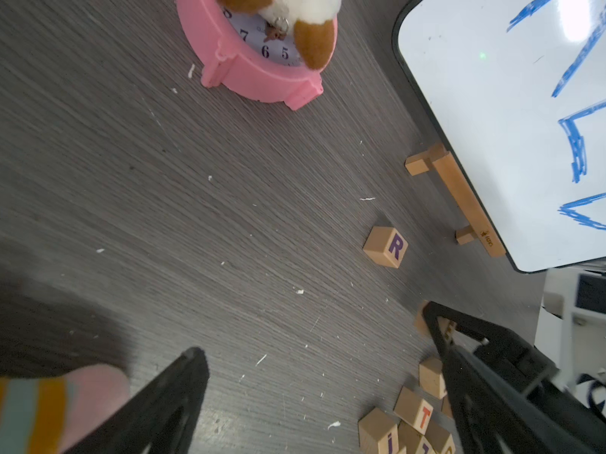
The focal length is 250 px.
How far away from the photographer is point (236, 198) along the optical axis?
194 millimetres

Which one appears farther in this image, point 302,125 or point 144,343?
point 302,125

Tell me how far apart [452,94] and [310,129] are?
5.43 inches

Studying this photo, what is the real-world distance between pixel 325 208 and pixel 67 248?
0.583 ft

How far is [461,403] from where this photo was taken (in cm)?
8.3

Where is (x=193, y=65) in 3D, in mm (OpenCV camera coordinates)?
(-74, -104, 176)

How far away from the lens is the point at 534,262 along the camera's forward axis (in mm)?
370

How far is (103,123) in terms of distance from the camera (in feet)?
0.498

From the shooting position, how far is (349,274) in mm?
259

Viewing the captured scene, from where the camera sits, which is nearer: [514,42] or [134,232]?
[134,232]

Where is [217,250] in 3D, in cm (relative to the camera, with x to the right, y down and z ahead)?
(-6.1, 1.5, 18.8)

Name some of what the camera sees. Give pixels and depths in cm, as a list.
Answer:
- wooden stand (457, 188): 27.5 cm

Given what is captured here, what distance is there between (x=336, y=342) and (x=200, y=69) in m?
0.244

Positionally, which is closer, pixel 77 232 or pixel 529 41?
pixel 77 232

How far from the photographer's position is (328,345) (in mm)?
246

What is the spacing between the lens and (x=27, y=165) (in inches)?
5.39

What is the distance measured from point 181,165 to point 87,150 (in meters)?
0.047

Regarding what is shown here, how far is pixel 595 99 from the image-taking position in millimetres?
207
